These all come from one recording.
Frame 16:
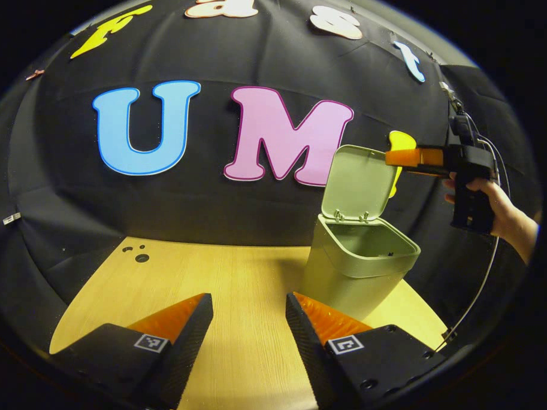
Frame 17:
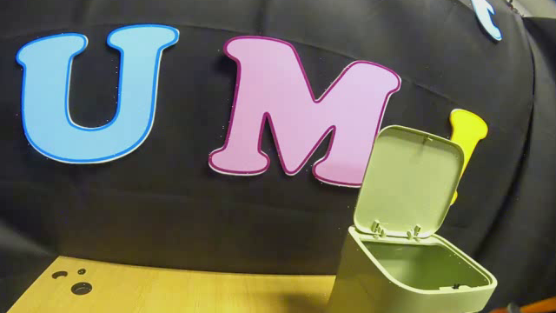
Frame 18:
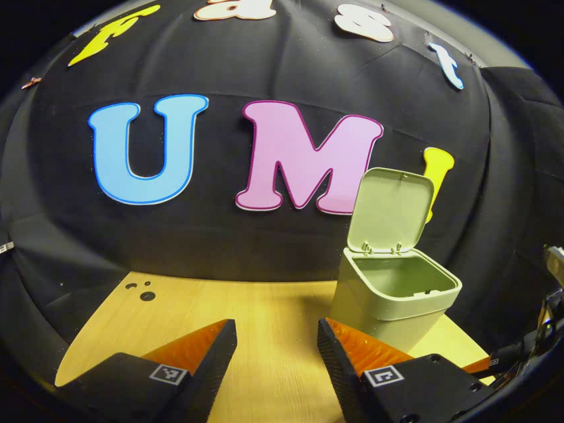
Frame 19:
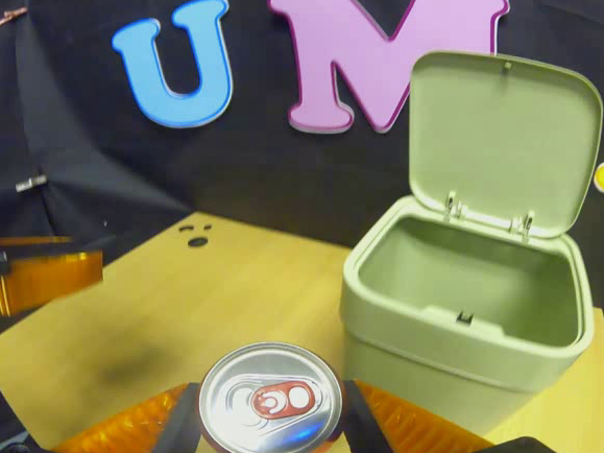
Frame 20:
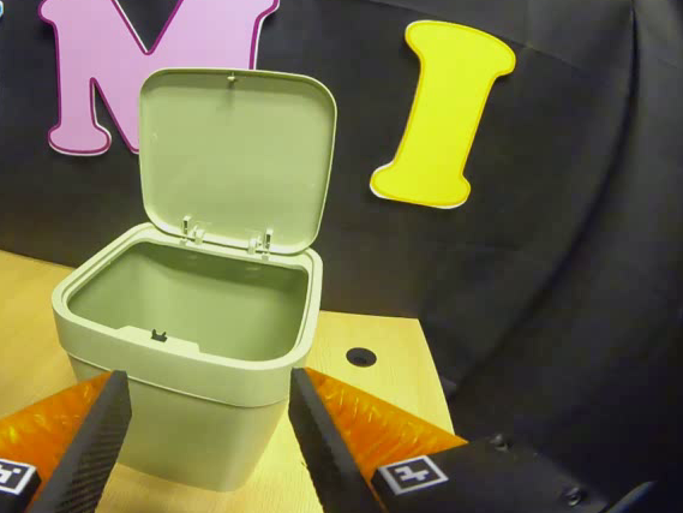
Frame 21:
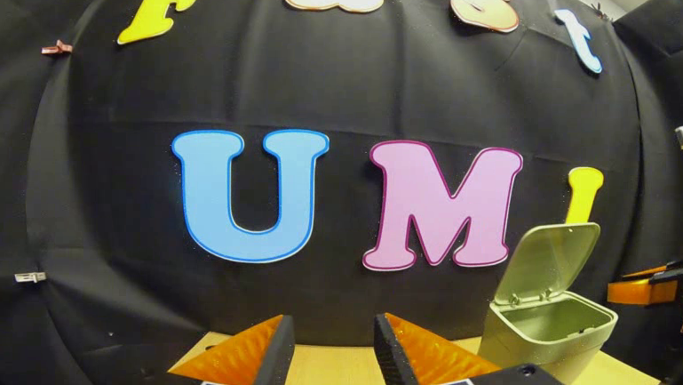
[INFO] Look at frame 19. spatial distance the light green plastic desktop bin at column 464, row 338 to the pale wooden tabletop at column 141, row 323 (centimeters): 53.6
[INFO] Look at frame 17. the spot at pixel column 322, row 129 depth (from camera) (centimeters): 55.2
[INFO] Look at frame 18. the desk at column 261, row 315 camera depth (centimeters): 51.2
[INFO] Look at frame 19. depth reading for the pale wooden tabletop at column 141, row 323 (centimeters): 53.4
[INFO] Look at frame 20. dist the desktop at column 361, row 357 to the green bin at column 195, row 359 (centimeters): 46.3
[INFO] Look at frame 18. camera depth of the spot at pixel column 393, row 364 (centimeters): 6.3
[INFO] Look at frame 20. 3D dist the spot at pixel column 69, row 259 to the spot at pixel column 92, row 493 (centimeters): 71.2
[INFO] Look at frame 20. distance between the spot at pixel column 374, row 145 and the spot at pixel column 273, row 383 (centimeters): 39.0
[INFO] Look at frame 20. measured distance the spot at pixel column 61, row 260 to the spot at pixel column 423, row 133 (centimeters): 70.6
